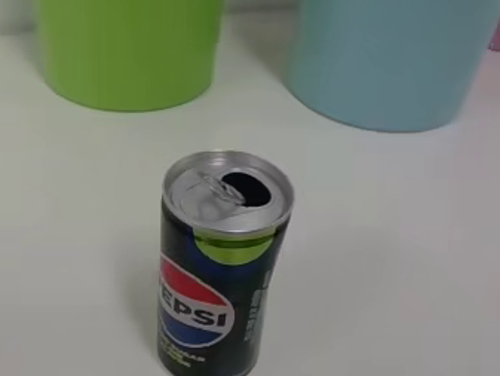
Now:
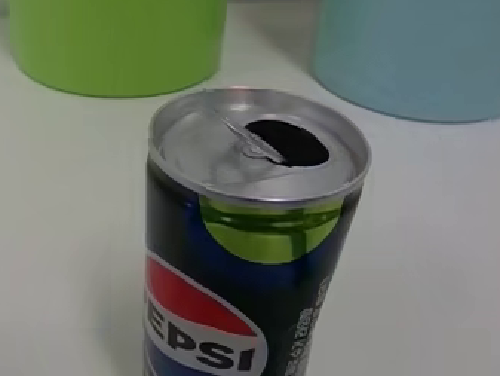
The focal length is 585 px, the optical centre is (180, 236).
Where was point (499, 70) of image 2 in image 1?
[436, 90]
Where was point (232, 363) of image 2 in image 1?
[213, 322]
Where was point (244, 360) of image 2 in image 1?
[220, 320]
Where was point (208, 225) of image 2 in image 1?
[198, 243]
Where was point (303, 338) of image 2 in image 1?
[256, 306]
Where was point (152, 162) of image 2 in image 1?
[165, 205]
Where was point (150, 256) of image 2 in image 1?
[163, 257]
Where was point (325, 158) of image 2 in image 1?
[268, 199]
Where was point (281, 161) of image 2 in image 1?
[241, 202]
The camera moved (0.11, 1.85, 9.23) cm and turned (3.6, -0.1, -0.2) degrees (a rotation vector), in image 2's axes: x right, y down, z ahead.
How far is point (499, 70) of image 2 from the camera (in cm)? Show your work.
In image 1: (436, 90)
Lens distortion: small
With the camera's turn undone = (436, 90) rotated by (-3.6, 0.1, 0.2) degrees = (434, 129)
Parallax in x = 434 - 499 = -65 px
Pixels from centre = 434 - 180 = 254 px
Depth = (focal length × move right - pixels from centre × move ahead) / parallax = (585 × 0.11 - 254 × 9.23) / (-65) = (64.35 - 2344.42) / (-65) = -2280.07 / (-65) = 35.1 cm
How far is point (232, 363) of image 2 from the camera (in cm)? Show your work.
In image 1: (213, 322)
Lens distortion: small
With the camera's turn undone = (213, 322) rotated by (-3.6, 0.1, 0.2) degrees = (214, 360)
Parallax in x = 214 - 232 = -18 px
Pixels from centre = 214 - 180 = 34 px
Depth = (focal length × move right - pixels from centre × move ahead) / parallax = (585 × 0.11 - 34 × 9.23) / (-18) = (64.35 - 313.82) / (-18) = -249.47 / (-18) = 13.9 cm
